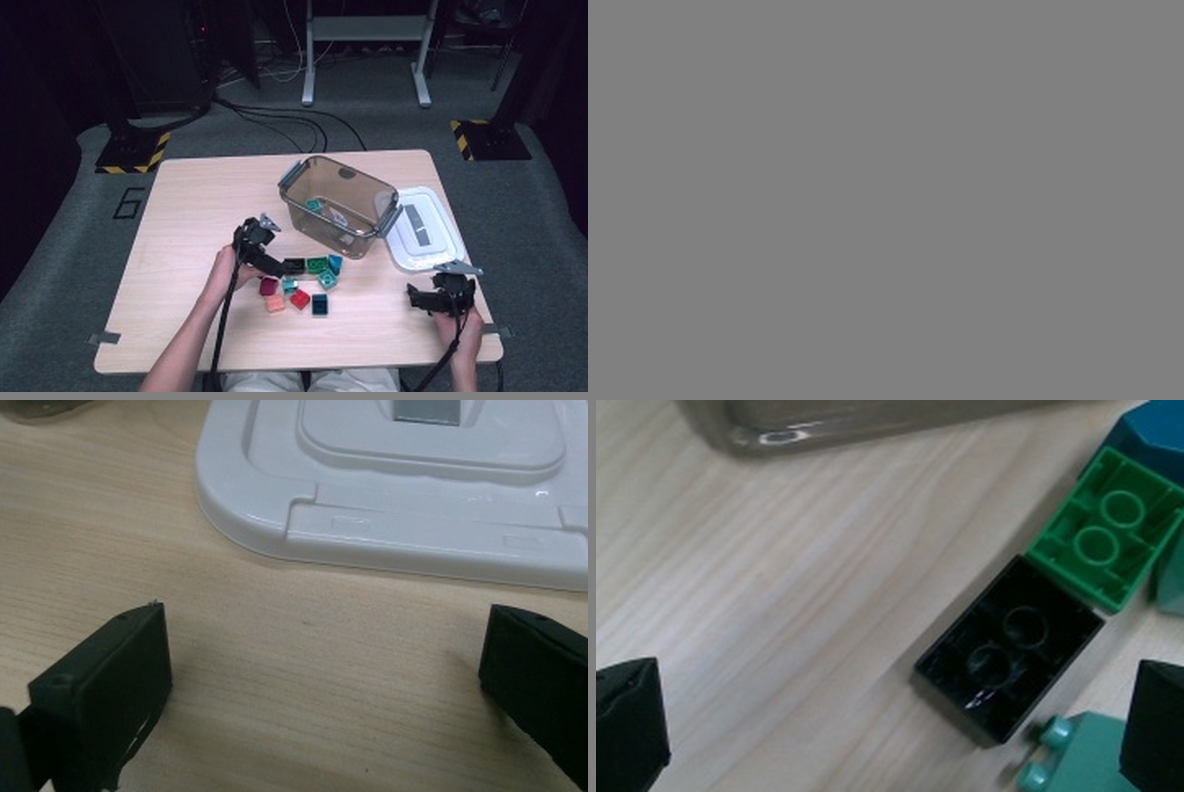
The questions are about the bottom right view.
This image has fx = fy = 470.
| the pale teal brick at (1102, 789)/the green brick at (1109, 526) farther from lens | green brick |
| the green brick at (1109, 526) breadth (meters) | 0.032 |
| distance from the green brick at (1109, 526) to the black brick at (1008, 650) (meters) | 0.052 |
